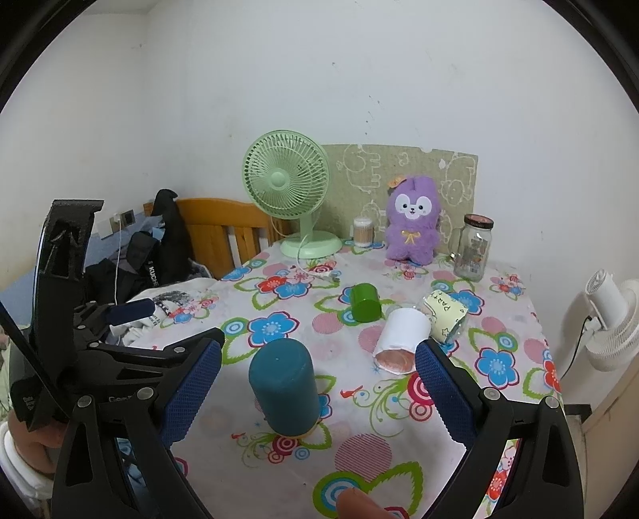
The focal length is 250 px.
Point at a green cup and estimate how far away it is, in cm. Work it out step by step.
Position in the image: (366, 302)
Opposite edges: (361, 283), (369, 322)
Span in the image = √((369 - 361)² + (322 - 283)²) = 40 px
True span ≈ 6.6 cm
Distance from the camera = focal length × true span / span in the image = 250 × 6.6 / 40 = 41.2 cm
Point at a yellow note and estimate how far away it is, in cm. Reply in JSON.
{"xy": [445, 311], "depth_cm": 31.7}
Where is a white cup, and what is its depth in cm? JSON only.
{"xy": [401, 337], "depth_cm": 28.0}
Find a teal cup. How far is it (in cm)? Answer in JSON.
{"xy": [284, 389], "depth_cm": 18.1}
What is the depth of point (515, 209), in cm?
48.2
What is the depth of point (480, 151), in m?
0.47
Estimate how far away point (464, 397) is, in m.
0.07
